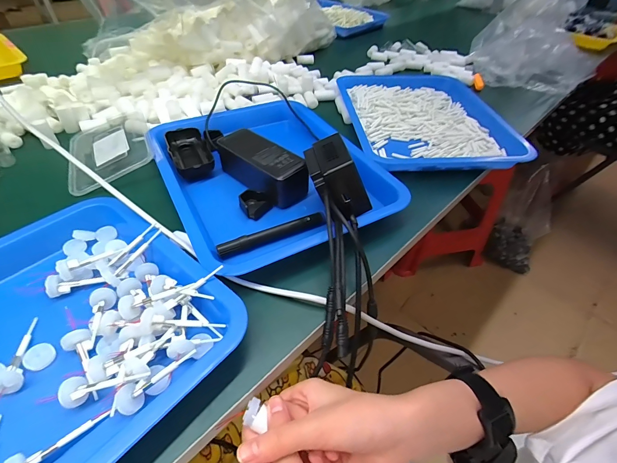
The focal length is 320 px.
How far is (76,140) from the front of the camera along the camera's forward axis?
0.509 m

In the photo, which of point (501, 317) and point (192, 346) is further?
point (501, 317)

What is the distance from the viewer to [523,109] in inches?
28.93

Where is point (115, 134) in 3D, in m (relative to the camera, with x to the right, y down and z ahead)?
(-0.294, -0.147, 0.491)

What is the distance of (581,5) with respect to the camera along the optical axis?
1097mm

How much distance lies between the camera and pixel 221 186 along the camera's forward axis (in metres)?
0.450

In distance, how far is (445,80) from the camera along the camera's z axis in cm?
64.6

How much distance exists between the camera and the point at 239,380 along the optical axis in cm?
27.3

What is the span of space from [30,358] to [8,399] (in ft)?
0.097

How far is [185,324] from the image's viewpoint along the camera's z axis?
278 millimetres

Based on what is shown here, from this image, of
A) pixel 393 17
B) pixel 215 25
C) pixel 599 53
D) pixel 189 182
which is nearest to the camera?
pixel 189 182

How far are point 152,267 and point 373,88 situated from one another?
55.3cm

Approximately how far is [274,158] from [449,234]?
1.038m

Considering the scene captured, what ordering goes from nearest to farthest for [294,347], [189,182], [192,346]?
[192,346], [294,347], [189,182]

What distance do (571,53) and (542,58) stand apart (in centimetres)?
5.2

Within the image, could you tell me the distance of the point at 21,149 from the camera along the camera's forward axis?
0.484 meters

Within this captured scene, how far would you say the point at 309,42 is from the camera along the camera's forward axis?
30.97 inches

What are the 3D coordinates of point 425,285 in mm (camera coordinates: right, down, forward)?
(464, 214, 1281)

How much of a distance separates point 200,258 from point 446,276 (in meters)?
1.200

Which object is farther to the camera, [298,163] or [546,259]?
[546,259]

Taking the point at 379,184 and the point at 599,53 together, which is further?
the point at 599,53

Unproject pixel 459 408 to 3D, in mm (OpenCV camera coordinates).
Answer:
(117, 138, 252)

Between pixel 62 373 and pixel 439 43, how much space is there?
1630mm
